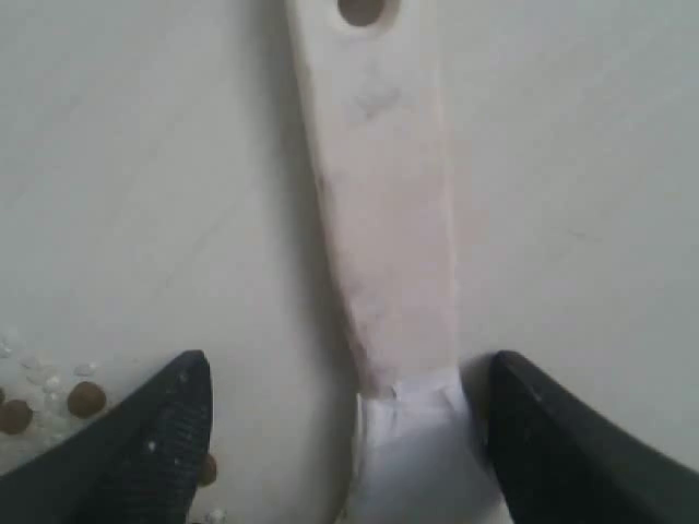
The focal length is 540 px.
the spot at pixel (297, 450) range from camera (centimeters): 13.4
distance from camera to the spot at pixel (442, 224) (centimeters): 11.0
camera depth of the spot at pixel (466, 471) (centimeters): 11.9
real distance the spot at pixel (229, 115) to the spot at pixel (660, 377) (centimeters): 11.4
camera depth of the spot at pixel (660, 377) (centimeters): 12.5
